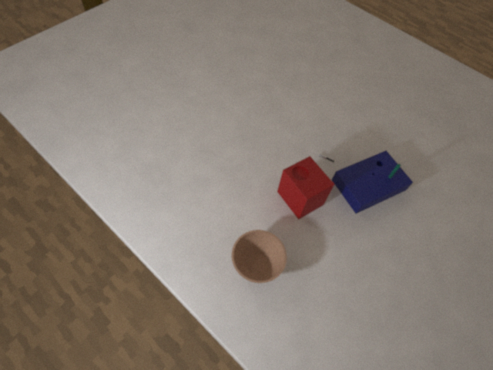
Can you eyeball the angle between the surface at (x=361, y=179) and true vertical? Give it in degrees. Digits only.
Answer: 90
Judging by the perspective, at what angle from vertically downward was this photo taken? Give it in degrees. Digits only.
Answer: 31
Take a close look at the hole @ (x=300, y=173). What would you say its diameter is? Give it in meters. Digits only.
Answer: 0.030
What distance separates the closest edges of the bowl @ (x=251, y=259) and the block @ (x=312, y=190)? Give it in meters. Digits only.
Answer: 0.073
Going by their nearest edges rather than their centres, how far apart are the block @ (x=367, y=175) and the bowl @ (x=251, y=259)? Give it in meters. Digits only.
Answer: 0.171
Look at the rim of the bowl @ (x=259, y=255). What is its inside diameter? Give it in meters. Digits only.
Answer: 0.083
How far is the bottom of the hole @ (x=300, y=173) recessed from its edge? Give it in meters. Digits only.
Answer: 0.005
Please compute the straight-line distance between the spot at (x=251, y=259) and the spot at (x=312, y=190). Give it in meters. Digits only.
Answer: 0.158
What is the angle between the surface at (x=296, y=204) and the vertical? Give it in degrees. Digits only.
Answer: 0
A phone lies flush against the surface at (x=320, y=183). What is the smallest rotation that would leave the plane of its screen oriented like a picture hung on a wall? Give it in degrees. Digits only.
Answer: 90
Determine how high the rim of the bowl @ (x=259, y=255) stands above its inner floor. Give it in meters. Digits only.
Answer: 0.038
